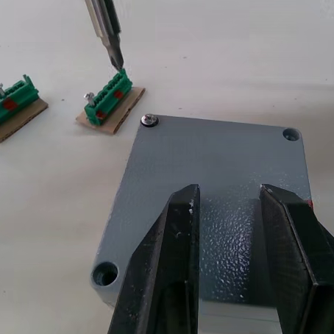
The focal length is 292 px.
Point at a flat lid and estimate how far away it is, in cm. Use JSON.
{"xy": [217, 153], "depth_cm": 11.9}
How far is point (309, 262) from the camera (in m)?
0.062
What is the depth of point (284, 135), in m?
0.129
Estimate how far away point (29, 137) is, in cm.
19.3
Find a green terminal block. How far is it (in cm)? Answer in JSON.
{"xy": [110, 100], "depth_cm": 19.9}
